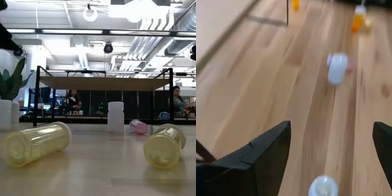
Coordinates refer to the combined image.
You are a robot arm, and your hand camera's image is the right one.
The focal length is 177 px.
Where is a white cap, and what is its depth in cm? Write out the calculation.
Position in the image: (323, 187)
Opposite edges: (310, 185), (337, 185)
Size in pixels = 337 - 310 = 27 px
Real size ~ 3.9 cm
Distance = focal length * real size / size in pixels = 177 * 3.9 / 27 = 25.6 cm
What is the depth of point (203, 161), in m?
0.256
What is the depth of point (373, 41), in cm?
49.5
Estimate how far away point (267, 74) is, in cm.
37.7
